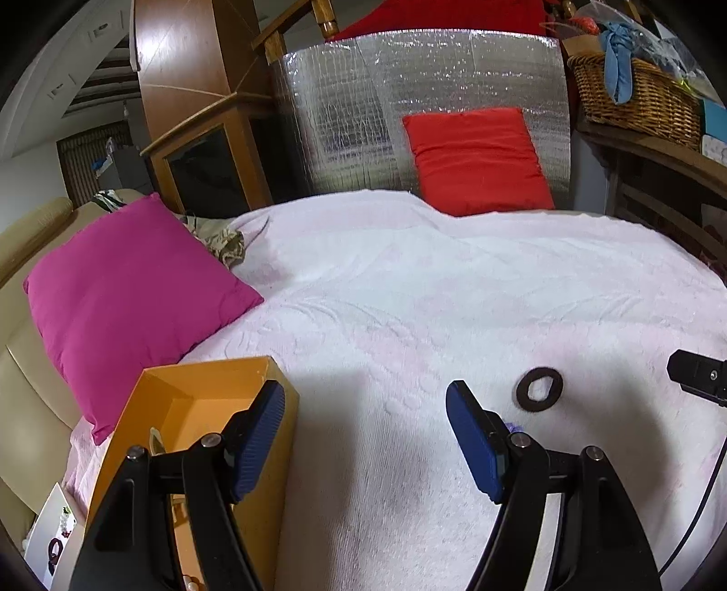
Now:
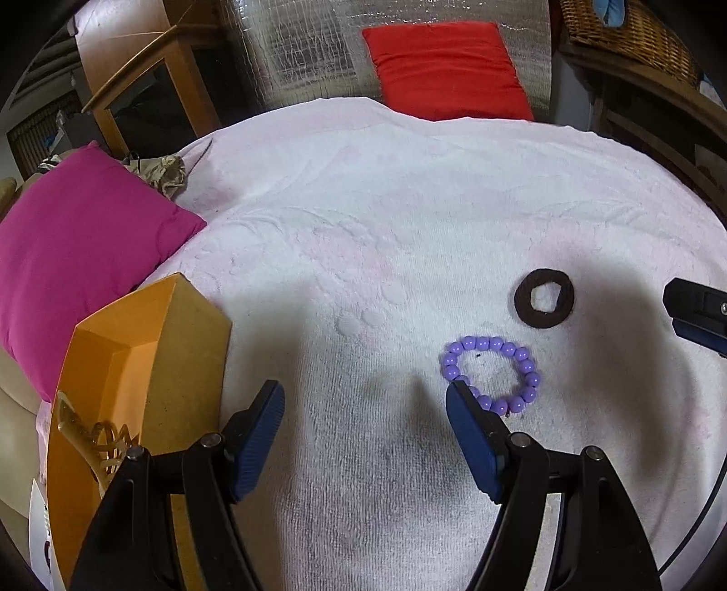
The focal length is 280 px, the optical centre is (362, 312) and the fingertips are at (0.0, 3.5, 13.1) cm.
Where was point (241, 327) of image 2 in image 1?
[307, 401]
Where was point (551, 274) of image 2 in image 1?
[546, 371]
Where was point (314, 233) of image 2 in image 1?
[367, 331]
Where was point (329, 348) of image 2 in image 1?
[378, 423]
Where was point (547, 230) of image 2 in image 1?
[549, 333]
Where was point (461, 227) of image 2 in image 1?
[482, 332]
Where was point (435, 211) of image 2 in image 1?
[462, 317]
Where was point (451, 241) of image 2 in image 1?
[473, 344]
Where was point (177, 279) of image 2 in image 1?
[269, 361]
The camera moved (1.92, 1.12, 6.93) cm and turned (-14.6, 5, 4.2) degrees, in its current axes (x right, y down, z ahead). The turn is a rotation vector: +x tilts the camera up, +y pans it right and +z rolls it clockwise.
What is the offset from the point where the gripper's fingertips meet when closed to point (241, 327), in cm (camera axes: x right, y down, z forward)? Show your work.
Match in image 1: (307, 401)
Lens distortion: too large to triangulate
Depth by eye ~ 19.6 cm
Right of the camera ~ -9.1 cm
Down from the camera ~ 1.1 cm
Offset = (right, down, depth) - fingertips = (-9.1, 1.1, 19.6) - (0.0, 3.5, 13.1) = (-9.1, -2.4, 6.5) cm
Is that point where the fingertips would close? no
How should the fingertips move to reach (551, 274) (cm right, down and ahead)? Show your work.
Match in image 1: (546, 371)
Lens distortion: too large to triangulate
Depth by eye ~ 16.2 cm
Right of the camera ~ 13.2 cm
Down from the camera ~ -2.6 cm
Offset = (right, down, depth) - fingertips = (13.2, -2.6, 16.2) - (0.0, 3.5, 13.1) = (13.2, -6.1, 3.1) cm
Is that point where the fingertips would close? no
